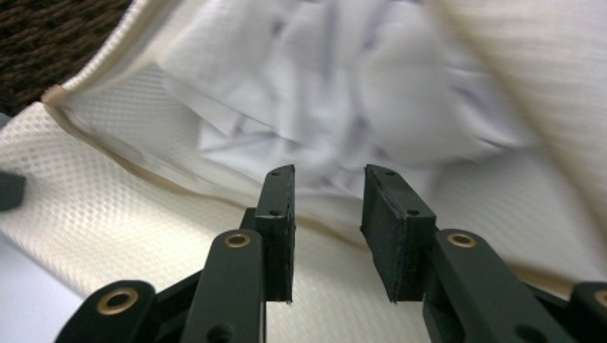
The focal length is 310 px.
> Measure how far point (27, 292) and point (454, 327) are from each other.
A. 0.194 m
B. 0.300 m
A. 0.194 m
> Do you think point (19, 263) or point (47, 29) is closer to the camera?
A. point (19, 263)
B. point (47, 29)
A. point (19, 263)
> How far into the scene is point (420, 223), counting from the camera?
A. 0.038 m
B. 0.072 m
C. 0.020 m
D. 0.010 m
B. 0.072 m
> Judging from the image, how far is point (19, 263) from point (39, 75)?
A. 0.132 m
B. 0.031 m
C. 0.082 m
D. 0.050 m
A. 0.132 m
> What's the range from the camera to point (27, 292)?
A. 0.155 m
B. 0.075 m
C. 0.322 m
A. 0.155 m
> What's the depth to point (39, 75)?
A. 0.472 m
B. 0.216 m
B. 0.216 m
